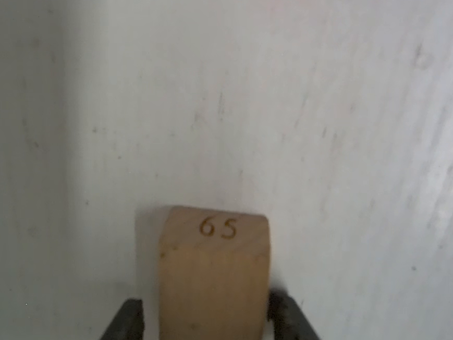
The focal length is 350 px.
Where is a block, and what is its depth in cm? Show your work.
Position in the image: (215, 244)
Edge pixels: (159, 320), (265, 320)
Size in pixels = 265 - 159 = 106 px
True size ~ 2.5 cm
Distance = focal length * true size / size in pixels = 350 * 2.5 / 106 = 8.3 cm
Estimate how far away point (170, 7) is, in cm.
7.1
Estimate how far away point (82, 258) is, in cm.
9.6
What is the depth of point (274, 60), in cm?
7.2
